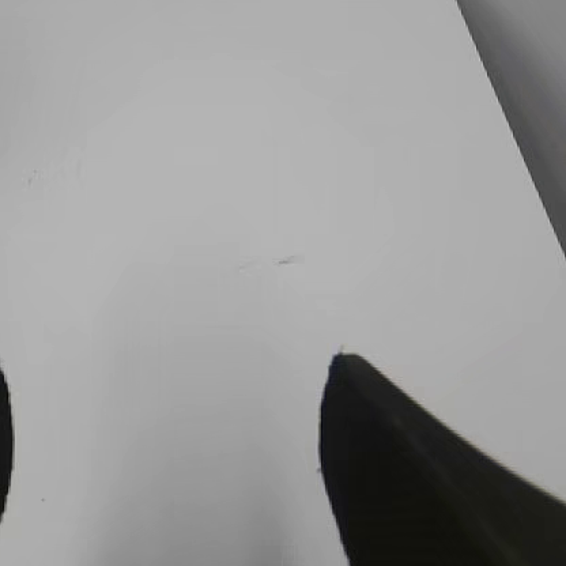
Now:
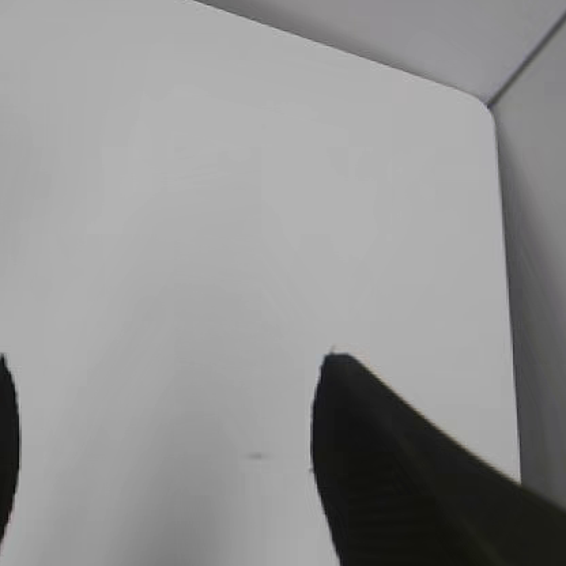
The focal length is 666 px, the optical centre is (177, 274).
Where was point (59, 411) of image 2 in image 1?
[85, 269]
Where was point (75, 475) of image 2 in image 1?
[118, 318]
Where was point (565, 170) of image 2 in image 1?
out of view
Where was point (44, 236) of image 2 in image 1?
[26, 128]
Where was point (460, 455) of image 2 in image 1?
on the gripper
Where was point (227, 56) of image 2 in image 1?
out of view
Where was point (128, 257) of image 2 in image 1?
[114, 129]
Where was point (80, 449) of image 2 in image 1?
[117, 296]
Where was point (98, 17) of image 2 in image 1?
out of view
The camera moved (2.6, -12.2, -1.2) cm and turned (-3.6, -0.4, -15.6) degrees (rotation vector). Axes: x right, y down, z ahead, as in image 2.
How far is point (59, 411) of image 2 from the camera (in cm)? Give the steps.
In image 1: (85, 269)
Lens distortion: small
With the camera's turn undone = (85, 269) rotated by (3.6, 0.4, 15.6) degrees = (100, 204)
Shift in y = 204 - 411 = -207 px
Pixels from centre = 204 - 274 = -70 px
Depth = (focal length · move down - pixels from centre · move ahead) / shift = (666 · (-12.2) - (-70) · (-1.2)) / (-207) = (-8125.2 - 84) / (-207) = -8209.2 / (-207) = 39.7 cm
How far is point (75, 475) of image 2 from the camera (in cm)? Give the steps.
In image 1: (118, 318)
Lens distortion: small
With the camera's turn undone = (118, 318) rotated by (3.6, 0.4, 15.6) degrees = (119, 260)
Shift in y = 260 - 475 = -215 px
Pixels from centre = 260 - 274 = -14 px
Depth = (focal length · move down - pixels from centre · move ahead) / shift = (666 · (-12.2) - (-14) · (-1.2)) / (-215) = (-8125.2 - 16.8) / (-215) = -8142 / (-215) = 37.9 cm
